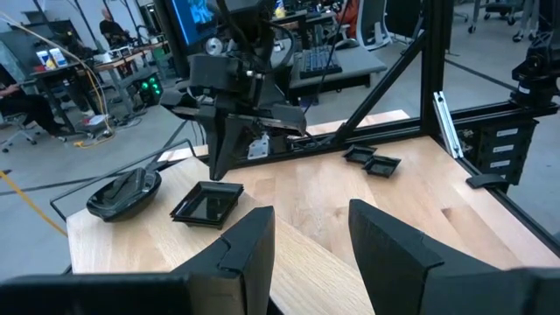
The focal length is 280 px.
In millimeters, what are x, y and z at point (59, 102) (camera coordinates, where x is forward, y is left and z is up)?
(3565, 2833, 742)

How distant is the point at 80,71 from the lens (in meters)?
3.580

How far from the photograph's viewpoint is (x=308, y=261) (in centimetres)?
24.6

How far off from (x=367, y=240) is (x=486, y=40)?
15.898 feet

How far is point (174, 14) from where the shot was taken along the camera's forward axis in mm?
931

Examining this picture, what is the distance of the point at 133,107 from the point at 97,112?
0.502 metres

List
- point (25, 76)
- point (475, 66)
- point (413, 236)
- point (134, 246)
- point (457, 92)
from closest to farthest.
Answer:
point (413, 236) → point (134, 246) → point (457, 92) → point (475, 66) → point (25, 76)

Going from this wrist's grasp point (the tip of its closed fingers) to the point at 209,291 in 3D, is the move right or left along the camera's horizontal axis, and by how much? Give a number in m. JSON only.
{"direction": "left", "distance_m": 0.021}

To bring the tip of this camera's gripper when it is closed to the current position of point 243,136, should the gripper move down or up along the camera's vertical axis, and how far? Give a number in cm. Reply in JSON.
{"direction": "up", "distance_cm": 4.9}

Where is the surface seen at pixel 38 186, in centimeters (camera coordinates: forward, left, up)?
(279.9, 244.3, -25.7)

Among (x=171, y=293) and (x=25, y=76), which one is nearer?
(x=171, y=293)

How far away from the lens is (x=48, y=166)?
3.195m

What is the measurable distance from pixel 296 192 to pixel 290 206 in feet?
0.143

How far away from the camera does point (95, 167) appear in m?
2.918

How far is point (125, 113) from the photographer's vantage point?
156.94 inches

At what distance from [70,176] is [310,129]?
119.64 inches

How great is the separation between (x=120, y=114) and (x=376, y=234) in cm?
455.3

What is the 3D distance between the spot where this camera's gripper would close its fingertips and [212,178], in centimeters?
24.3

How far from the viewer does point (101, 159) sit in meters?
3.069

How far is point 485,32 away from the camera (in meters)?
4.100

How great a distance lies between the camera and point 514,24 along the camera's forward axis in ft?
13.299

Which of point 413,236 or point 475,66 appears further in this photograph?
point 475,66

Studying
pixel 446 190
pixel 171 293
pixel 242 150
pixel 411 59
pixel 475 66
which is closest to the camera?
pixel 171 293

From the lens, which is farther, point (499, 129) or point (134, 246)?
point (499, 129)

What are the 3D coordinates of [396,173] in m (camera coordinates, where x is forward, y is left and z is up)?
(0.562, -0.227, -0.025)

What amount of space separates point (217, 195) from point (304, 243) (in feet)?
0.414

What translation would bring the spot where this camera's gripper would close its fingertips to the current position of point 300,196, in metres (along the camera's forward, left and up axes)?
(0.455, -0.026, -0.051)
